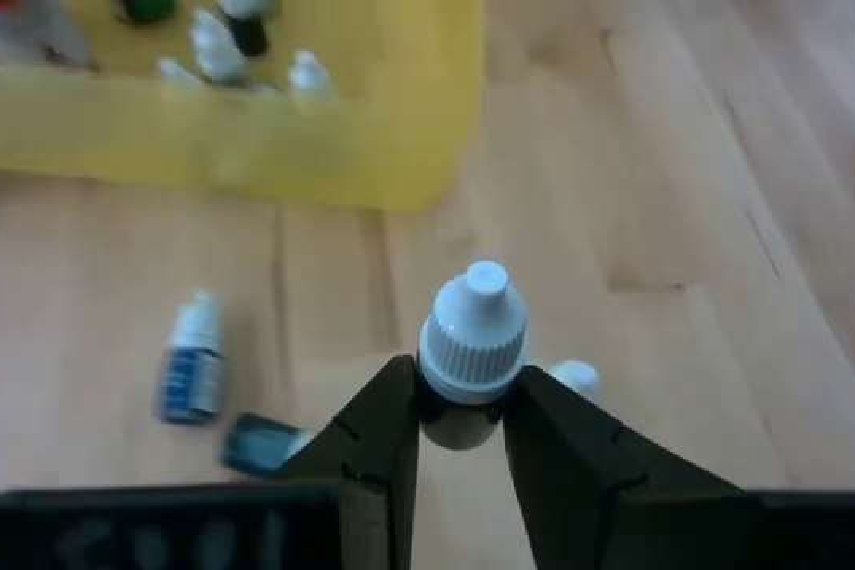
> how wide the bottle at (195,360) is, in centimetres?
About 1.8 centimetres.
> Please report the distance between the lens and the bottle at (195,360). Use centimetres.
About 17.5 centimetres.
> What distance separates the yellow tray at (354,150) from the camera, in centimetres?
About 18.7 centimetres.
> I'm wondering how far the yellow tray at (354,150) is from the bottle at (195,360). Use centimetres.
About 9.2 centimetres.
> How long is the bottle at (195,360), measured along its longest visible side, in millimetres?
About 48 millimetres.
